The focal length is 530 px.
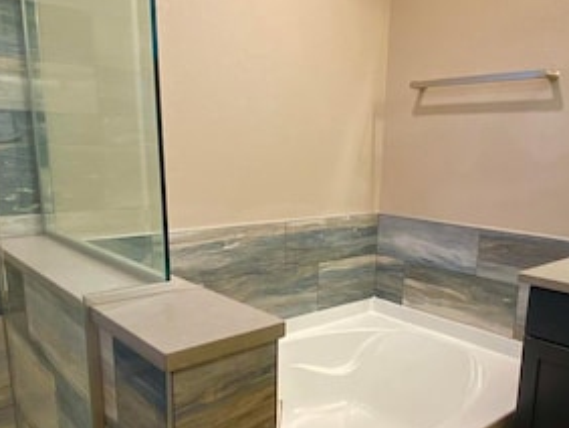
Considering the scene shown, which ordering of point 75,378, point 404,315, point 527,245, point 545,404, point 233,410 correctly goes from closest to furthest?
point 233,410, point 75,378, point 545,404, point 527,245, point 404,315

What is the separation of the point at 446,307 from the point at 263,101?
1212 mm

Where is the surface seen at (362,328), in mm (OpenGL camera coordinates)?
(374, -549, -2438)

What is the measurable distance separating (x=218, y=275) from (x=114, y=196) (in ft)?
2.85

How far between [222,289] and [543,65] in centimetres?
152

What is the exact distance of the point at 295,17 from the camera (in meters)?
2.27

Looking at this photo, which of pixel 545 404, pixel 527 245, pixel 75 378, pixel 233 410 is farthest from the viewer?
pixel 527 245

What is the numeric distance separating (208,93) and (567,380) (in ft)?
5.14

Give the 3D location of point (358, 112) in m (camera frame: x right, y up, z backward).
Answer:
(0.36, 0.46, -2.53)

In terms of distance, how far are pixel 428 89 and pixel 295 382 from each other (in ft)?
4.69

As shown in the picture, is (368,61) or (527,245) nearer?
(527,245)

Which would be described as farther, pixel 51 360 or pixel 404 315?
pixel 404 315

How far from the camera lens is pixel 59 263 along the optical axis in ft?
4.50

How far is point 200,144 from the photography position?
207cm

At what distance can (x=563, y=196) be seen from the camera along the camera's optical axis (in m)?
1.97

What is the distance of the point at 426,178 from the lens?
2.44 meters

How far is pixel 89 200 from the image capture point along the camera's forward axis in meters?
1.45

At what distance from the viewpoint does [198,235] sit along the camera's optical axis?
2.07 meters

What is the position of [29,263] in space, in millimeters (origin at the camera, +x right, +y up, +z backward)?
(-640, -136, -1403)

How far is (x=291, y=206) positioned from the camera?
2.33 metres

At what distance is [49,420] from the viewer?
4.57 ft

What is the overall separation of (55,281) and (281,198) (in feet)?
3.97
